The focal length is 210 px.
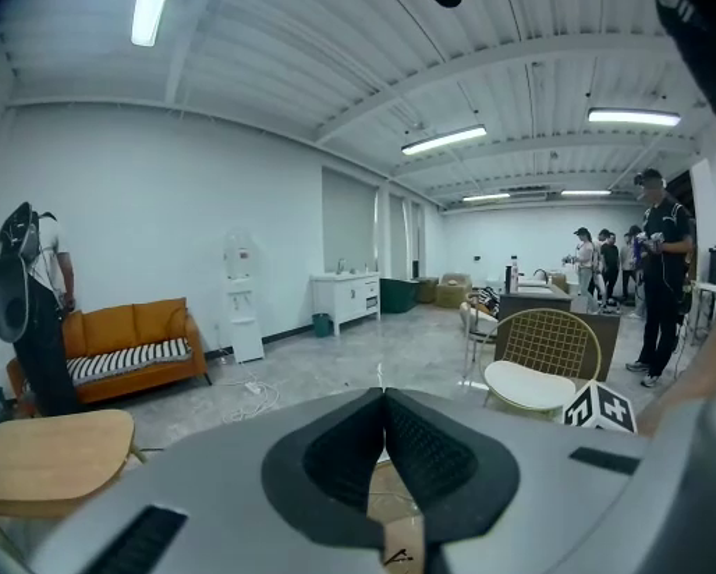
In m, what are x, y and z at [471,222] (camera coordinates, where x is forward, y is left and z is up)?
(5.242, -3.137, 1.827)

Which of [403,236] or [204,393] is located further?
[403,236]

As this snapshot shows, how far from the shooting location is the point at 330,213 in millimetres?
3308

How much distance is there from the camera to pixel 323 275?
310.7 centimetres

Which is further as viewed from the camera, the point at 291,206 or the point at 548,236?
the point at 548,236

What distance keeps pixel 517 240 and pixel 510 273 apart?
467.2 cm

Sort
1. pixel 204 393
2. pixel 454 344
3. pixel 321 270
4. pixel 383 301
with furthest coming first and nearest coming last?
pixel 383 301 → pixel 321 270 → pixel 454 344 → pixel 204 393

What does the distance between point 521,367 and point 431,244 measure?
15.511 ft

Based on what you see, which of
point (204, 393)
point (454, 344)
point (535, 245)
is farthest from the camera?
point (535, 245)

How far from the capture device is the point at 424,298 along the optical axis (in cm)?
454.4

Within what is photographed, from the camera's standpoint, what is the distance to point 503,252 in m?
4.924

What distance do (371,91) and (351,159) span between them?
1387 millimetres

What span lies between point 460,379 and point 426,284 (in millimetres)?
3081

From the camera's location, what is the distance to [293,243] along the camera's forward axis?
9.308 ft

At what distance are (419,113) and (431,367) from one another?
3.068m

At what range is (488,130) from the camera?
7.677ft

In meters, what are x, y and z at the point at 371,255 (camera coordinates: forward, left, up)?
(4.123, -0.257, 0.617)

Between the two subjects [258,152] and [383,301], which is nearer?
[258,152]

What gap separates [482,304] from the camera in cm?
252.4

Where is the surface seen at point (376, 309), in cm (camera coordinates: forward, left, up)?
(349.1, -31.0, -38.5)

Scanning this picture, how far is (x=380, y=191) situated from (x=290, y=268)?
8.441ft

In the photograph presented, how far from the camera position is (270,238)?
261.5cm

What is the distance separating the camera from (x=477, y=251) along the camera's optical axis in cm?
529.7
